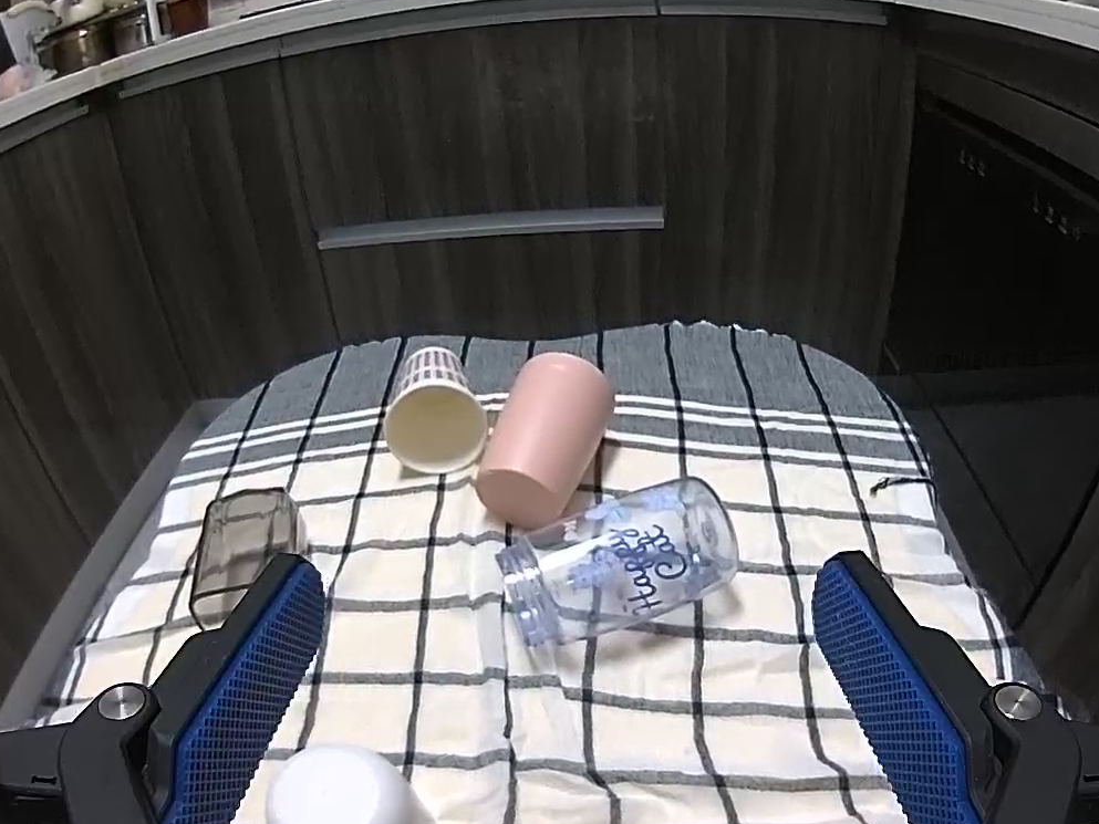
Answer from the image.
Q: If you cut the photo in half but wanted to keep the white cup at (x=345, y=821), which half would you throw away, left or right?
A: right
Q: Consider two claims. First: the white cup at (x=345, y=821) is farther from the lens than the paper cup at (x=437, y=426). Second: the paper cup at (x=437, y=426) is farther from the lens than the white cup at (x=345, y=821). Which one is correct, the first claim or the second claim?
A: the second claim
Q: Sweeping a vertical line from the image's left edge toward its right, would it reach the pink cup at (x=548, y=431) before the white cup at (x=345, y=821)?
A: no
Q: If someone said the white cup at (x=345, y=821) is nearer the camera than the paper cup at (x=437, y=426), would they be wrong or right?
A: right
